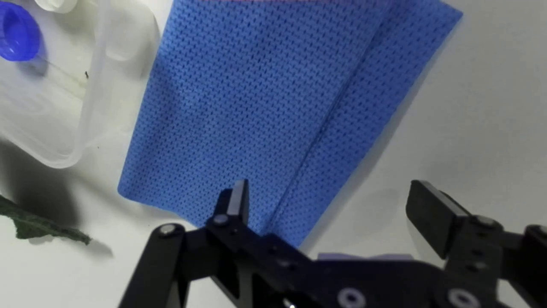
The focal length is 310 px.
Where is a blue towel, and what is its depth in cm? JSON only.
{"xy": [274, 107], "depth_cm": 17.9}
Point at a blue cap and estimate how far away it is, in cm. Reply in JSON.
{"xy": [19, 34], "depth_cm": 22.8}
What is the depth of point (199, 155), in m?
0.207
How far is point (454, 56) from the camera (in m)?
0.154
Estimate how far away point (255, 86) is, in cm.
17.9
